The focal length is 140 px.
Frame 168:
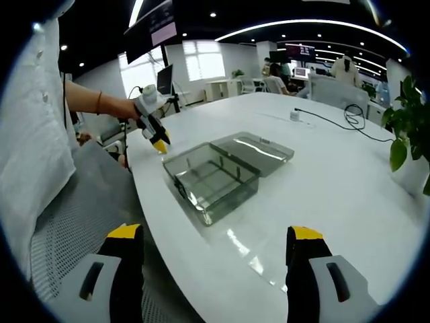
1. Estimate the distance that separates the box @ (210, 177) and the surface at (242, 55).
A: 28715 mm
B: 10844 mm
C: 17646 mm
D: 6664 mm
D
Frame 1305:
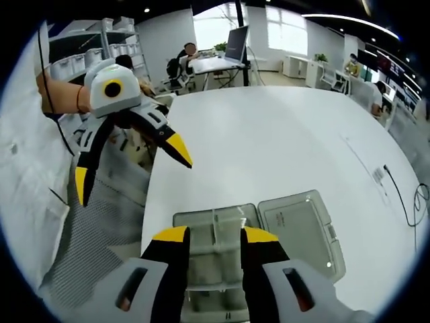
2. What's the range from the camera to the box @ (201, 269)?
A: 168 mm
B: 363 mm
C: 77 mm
A
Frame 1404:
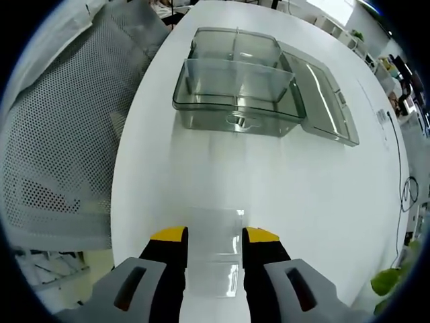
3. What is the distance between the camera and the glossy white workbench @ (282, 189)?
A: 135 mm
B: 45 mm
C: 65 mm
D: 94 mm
A
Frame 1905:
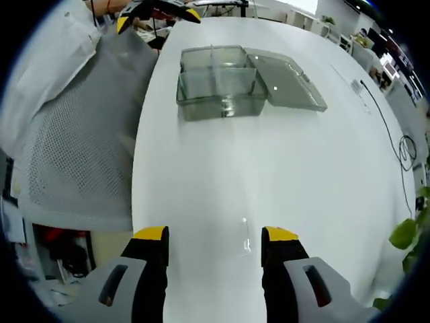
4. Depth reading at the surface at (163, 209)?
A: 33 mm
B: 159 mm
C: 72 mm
B
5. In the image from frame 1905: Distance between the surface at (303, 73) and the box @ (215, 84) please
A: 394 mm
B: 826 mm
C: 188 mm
C
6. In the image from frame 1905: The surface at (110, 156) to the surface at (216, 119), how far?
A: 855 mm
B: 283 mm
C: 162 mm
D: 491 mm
C
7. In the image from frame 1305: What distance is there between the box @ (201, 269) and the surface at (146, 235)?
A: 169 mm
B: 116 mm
B
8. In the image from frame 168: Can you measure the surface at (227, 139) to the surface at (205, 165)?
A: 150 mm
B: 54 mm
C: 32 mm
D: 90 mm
D
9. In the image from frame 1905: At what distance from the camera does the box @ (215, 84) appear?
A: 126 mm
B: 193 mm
B
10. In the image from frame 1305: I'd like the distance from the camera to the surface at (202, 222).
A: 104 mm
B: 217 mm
B
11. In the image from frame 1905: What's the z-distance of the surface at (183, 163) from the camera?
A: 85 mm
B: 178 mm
B
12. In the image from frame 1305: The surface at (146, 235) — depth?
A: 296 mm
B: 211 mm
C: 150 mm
B
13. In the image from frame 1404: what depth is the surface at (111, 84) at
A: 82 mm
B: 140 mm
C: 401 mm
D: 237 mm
B
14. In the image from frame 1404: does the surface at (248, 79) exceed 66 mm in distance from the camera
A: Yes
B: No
A
